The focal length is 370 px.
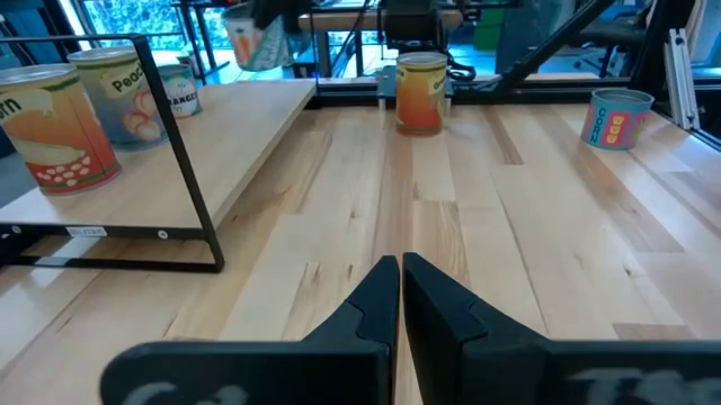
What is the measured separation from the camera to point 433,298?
2.96 inches

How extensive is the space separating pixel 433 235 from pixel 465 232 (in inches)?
1.20

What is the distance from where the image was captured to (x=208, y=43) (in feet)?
11.745

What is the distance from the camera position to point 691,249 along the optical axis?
297mm

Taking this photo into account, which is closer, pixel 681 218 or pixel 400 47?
pixel 681 218

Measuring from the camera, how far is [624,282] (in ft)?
0.888

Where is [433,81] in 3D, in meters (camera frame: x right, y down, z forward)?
(0.089, -0.160, 0.467)

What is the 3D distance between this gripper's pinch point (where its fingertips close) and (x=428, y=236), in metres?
0.223

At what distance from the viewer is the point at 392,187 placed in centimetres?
40.2

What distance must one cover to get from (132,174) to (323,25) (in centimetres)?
161.5

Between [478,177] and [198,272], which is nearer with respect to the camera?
[198,272]

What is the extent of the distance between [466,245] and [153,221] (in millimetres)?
259

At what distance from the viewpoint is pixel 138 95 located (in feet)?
1.240

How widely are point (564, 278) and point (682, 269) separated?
0.092 m

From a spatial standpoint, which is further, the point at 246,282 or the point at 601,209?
the point at 601,209

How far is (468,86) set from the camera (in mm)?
614

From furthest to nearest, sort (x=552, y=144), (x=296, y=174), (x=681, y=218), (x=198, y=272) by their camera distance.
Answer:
(x=552, y=144) > (x=296, y=174) > (x=681, y=218) > (x=198, y=272)

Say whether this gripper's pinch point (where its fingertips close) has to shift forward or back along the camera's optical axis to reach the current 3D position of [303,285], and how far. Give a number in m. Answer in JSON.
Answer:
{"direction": "forward", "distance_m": 0.177}

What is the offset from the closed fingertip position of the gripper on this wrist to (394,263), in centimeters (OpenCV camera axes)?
(-0.2, -0.3, -1.0)

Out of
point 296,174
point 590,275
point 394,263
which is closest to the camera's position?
point 394,263

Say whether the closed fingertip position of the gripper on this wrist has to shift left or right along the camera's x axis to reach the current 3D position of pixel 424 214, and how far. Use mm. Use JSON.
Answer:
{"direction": "right", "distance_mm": 48}

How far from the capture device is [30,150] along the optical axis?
11.96 inches

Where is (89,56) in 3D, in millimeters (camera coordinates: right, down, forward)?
(-264, -144, 347)

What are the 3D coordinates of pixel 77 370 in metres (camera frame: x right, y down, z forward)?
(-0.184, 0.106, 0.232)

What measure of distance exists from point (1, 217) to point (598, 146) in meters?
0.621

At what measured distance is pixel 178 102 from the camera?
1.579 ft

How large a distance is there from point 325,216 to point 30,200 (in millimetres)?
262
